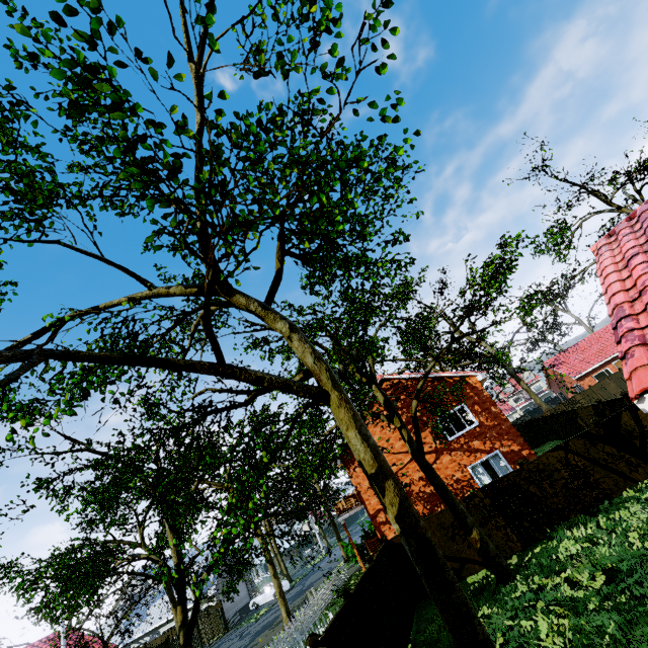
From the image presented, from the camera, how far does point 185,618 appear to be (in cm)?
1282

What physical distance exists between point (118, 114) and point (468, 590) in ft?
53.6

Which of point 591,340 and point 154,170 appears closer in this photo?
point 154,170

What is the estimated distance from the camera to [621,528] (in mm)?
9961

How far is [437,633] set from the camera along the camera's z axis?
33.4ft

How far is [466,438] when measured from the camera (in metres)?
19.1

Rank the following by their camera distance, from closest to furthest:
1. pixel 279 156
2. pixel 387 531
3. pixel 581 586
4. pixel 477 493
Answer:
pixel 279 156 < pixel 581 586 < pixel 477 493 < pixel 387 531

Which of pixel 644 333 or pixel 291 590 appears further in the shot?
pixel 291 590

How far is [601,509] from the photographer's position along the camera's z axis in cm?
1202

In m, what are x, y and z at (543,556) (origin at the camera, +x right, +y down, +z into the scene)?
(7.10, 7.53, 10.50)

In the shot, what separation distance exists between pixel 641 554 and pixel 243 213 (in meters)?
12.4

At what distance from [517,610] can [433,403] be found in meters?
7.44

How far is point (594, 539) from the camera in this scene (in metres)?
10.5

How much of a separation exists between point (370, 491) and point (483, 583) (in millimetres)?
8909

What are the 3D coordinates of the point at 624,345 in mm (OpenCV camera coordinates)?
(5349, 388, 5773)

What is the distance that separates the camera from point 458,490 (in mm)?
18406

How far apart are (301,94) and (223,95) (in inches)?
217

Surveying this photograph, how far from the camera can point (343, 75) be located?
4223mm

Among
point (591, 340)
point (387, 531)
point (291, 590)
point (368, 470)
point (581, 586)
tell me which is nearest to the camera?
point (368, 470)

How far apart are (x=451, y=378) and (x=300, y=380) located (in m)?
16.1

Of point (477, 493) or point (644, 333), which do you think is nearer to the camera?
point (644, 333)

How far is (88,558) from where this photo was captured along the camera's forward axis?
1327cm

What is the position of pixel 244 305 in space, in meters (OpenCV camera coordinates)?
(-1.81, -0.43, 7.38)
